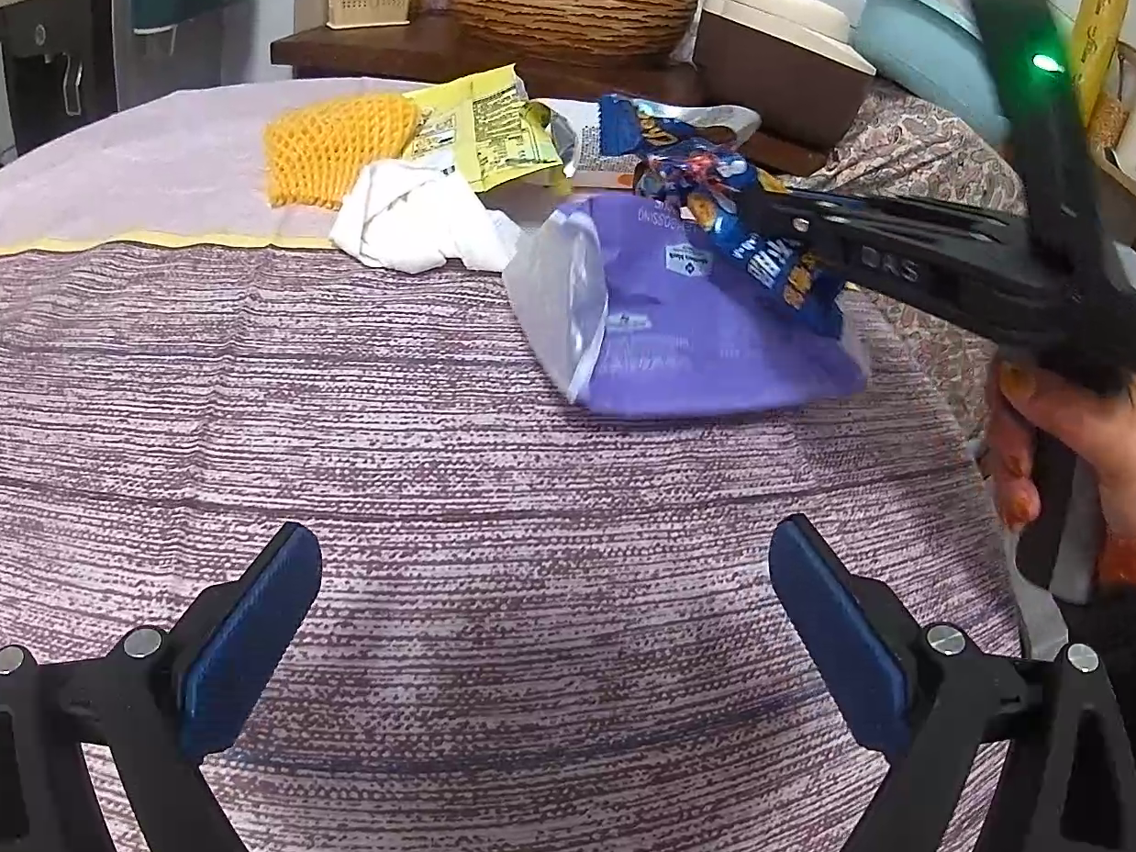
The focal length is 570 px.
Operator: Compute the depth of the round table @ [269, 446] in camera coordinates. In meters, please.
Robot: 0.19 m.
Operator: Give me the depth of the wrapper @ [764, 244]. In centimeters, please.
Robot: 22 cm.
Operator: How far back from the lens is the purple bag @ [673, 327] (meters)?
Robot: 0.23 m.
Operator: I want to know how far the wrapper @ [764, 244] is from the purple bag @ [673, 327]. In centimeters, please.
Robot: 5 cm.
